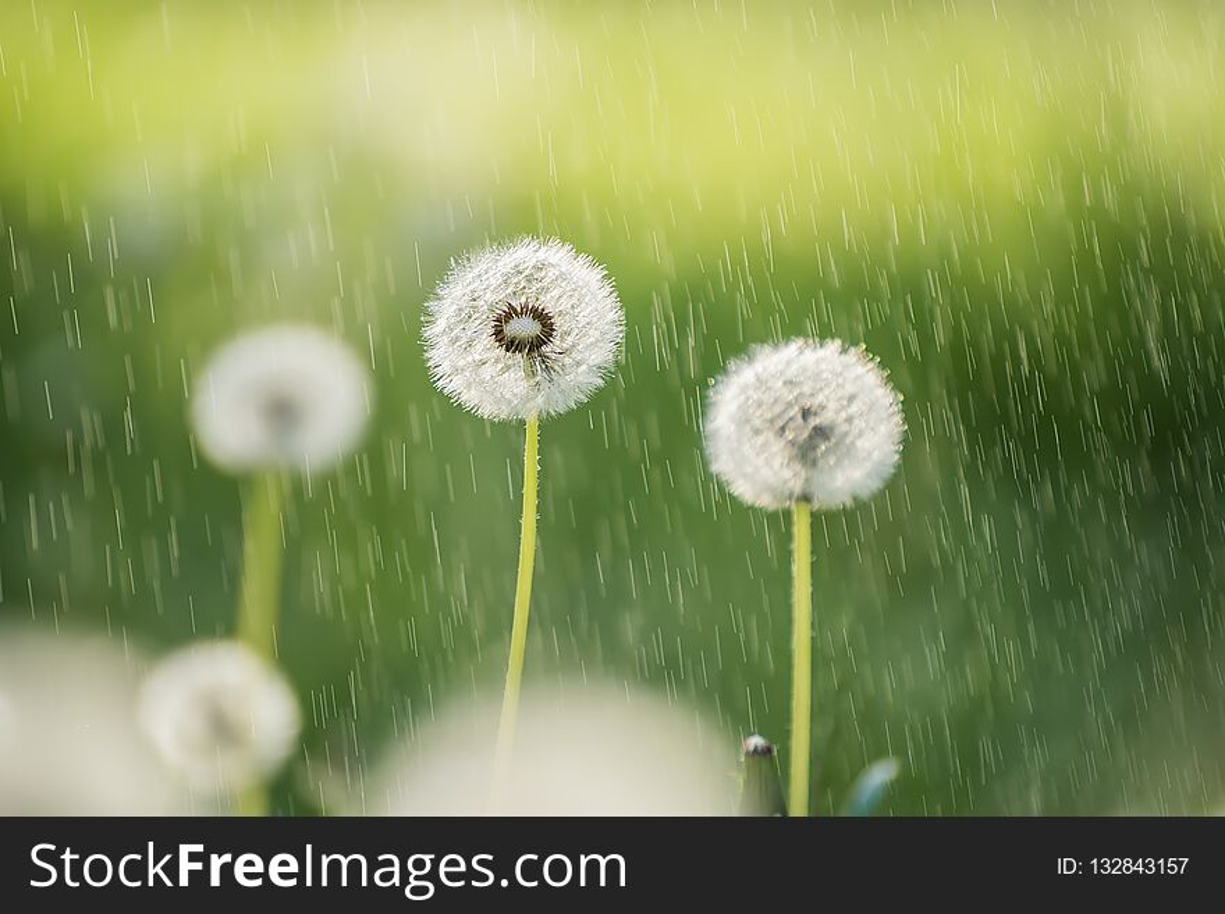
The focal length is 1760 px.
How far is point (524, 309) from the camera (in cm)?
42.0
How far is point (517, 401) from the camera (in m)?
0.412
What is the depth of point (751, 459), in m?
0.425
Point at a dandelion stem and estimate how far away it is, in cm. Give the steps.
Location: (521, 604)
Edge pixels: (496, 799), (538, 418)
Size in the image = sqrt((538 - 496)^2 + (799 - 418)^2) = 383 px
Physical size: about 8.5 cm
Distance from the camera = focal length * physical size / size in the image = 1760 * 8.5 / 383 = 39.1 cm
